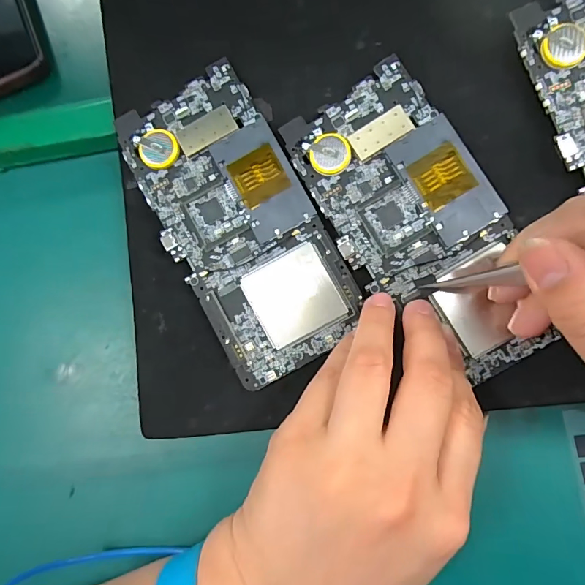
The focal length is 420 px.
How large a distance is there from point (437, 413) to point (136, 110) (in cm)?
20.3

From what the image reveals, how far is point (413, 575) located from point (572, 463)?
109mm

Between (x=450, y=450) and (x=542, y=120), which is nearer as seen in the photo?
(x=450, y=450)

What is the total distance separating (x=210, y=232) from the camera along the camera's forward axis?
0.211m

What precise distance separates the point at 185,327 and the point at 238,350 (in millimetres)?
31

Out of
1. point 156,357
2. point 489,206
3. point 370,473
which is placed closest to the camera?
point 370,473

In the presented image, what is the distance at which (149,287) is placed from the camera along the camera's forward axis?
219 millimetres

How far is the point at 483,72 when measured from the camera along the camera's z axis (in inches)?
8.14

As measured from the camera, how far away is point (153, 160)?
0.691 feet

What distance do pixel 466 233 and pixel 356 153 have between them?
6.6 cm

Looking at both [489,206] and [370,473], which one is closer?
[370,473]

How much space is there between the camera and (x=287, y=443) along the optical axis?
0.158 m

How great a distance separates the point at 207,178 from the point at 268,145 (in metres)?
0.035

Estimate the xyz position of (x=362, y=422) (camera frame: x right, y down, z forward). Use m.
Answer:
(0.025, 0.047, 0.151)

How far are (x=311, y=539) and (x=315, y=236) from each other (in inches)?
5.13

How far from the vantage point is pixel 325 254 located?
0.678ft

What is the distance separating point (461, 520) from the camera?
0.143 metres

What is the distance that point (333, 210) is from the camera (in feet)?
0.684

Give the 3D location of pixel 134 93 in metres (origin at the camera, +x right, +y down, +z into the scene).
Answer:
(-0.082, -0.104, 0.217)

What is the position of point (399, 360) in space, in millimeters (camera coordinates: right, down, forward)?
(44, 28, 173)

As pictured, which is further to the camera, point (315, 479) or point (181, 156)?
point (181, 156)

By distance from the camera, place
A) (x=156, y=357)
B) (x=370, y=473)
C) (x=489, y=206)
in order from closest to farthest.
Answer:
(x=370, y=473), (x=489, y=206), (x=156, y=357)

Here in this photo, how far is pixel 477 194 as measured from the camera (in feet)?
0.641
